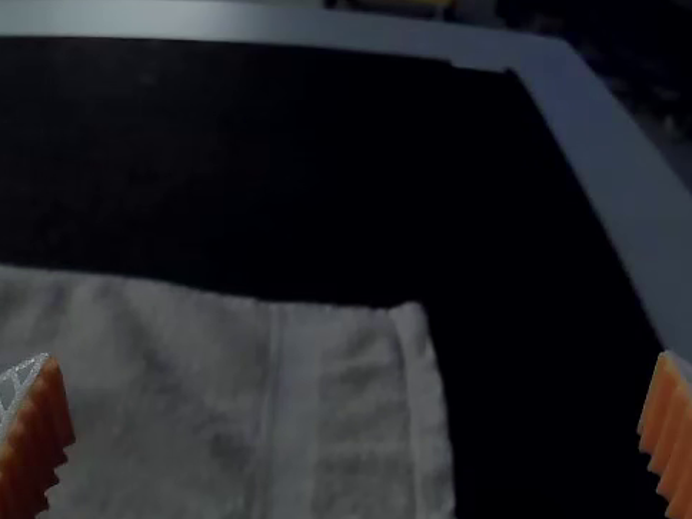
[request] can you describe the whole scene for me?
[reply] a pale grey towel lies on a black surface that has a lighter grey border along the back and right side. orange ridged gripper fingers poke in at the left and right edges. the picture is pretty dark, and the background past the border is hard to make out.
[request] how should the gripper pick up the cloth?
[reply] pinch it gently at a corner or edge and lift slowly so it doesn't slip or bunch up.
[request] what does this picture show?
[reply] a dim view from between two orange gripper fingers of a light grey towel on a black surface with a grey border.
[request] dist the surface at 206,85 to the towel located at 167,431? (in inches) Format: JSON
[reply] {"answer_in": 19.2}
